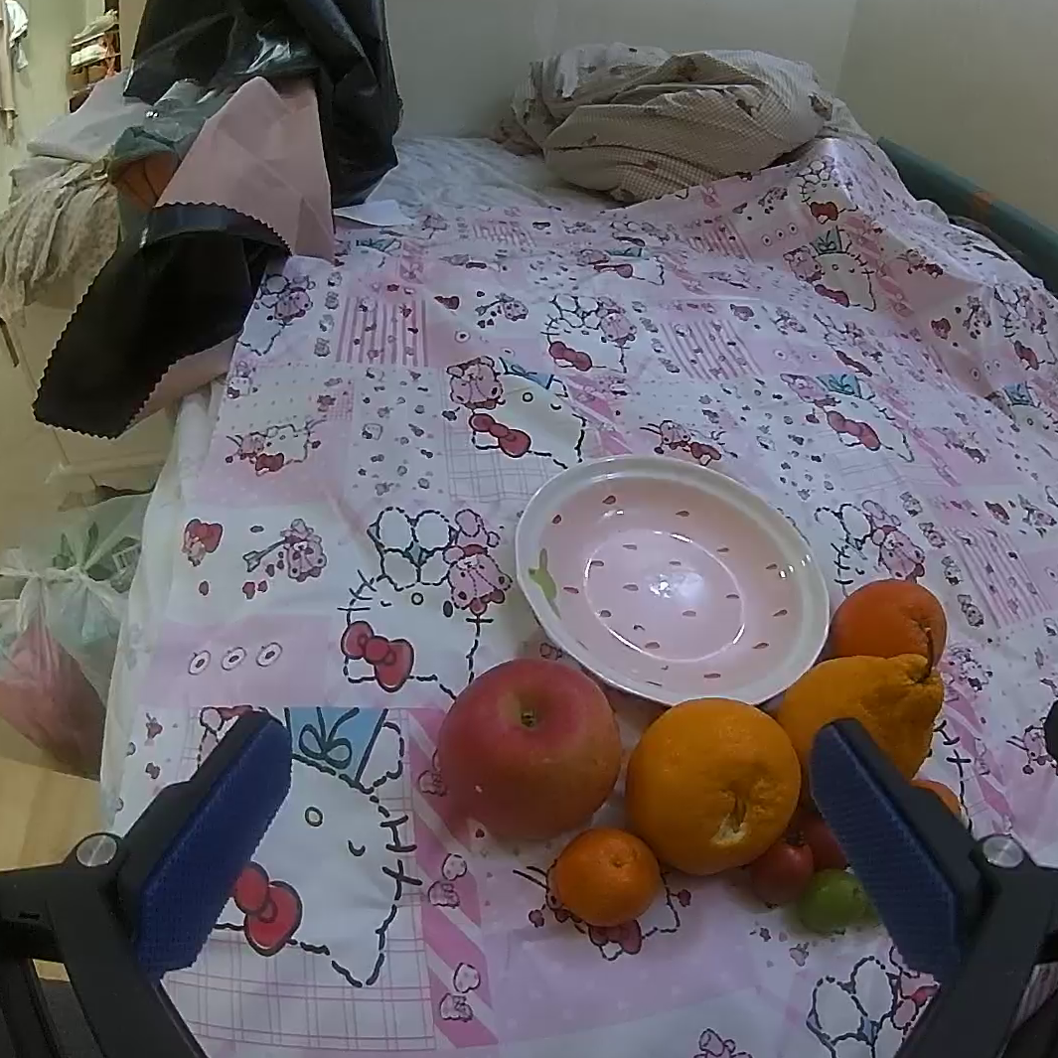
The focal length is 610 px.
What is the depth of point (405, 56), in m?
1.13
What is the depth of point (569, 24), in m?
1.15
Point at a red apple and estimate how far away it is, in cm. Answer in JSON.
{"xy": [530, 747], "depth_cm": 23.5}
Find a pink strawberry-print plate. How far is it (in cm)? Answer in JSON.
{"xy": [657, 572], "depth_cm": 39.2}
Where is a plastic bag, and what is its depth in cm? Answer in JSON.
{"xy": [45, 608], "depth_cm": 55.0}
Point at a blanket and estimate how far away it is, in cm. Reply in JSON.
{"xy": [420, 1025], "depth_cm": 18.7}
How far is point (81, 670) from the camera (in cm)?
53.9
